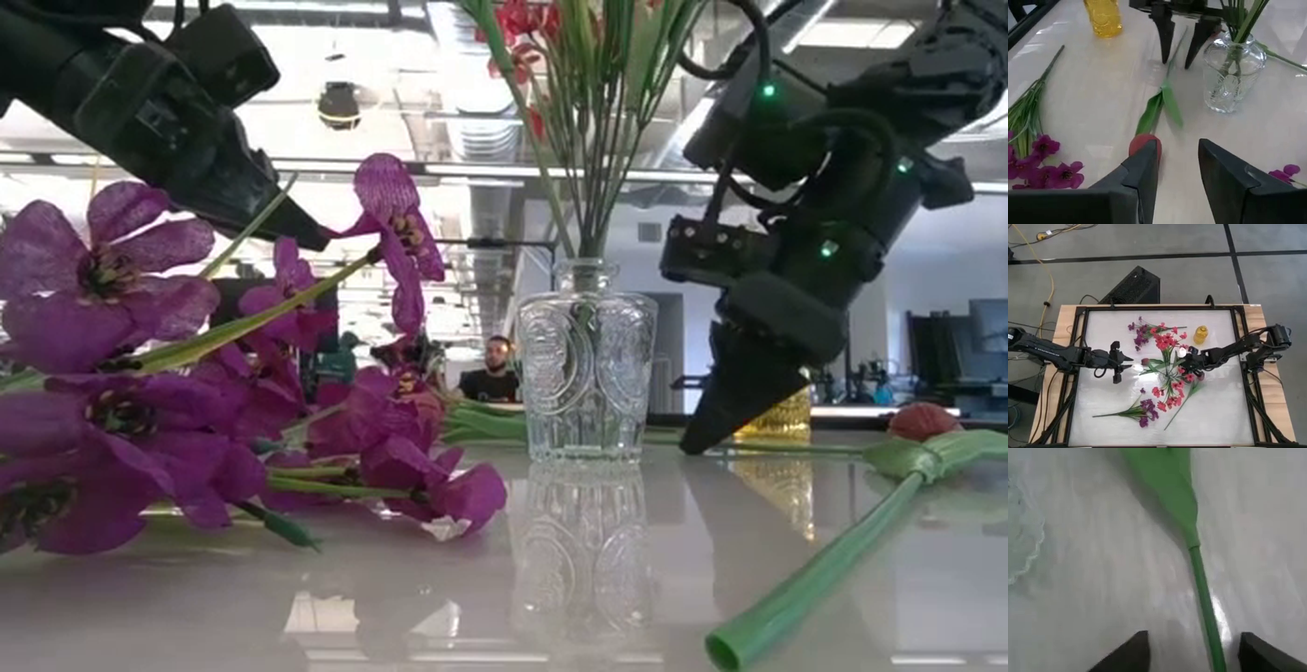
Tell me how the hand must move, in its own frame, to be at the stem @ (1209,628). In meters, please.
0.003 m to the right / 0.013 m up / 0.012 m back
